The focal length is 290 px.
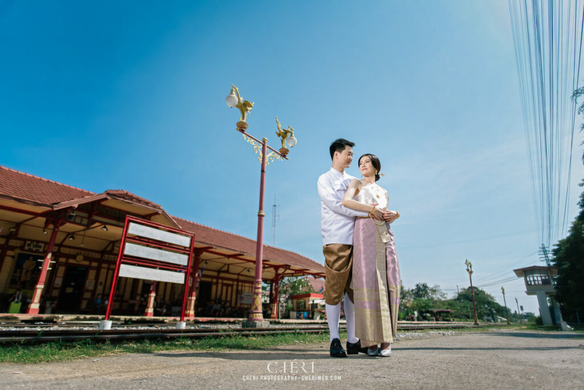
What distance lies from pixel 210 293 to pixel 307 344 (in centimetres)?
1503

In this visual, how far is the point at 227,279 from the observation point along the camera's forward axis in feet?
61.4

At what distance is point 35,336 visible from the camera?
10.4 ft

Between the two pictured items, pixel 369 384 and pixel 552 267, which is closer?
pixel 369 384

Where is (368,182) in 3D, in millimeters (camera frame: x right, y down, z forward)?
(819, -137, 3066)

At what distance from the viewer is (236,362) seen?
7.02 feet

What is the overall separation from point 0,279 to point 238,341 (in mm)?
13008

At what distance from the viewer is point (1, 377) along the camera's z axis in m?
1.61

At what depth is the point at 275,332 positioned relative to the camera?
5.46 metres

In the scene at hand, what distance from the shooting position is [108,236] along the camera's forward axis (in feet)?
43.7

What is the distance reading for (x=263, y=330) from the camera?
571 centimetres

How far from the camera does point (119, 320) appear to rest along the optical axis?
10.7 meters

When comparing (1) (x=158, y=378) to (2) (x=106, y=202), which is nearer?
(1) (x=158, y=378)

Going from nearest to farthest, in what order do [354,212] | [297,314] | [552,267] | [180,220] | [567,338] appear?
[354,212] → [567,338] → [180,220] → [297,314] → [552,267]

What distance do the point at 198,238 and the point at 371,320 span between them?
37.5 ft

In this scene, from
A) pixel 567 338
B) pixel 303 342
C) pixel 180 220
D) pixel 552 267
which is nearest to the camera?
pixel 303 342

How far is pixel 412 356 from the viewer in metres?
2.34

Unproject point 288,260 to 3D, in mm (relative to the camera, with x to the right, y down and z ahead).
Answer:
(-193, 4019, 17672)

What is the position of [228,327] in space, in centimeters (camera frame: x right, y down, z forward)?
(-148, 308, 668)

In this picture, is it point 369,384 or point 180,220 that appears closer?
point 369,384

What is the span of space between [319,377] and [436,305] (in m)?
68.3

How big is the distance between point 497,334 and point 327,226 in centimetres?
850

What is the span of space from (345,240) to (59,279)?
1530cm
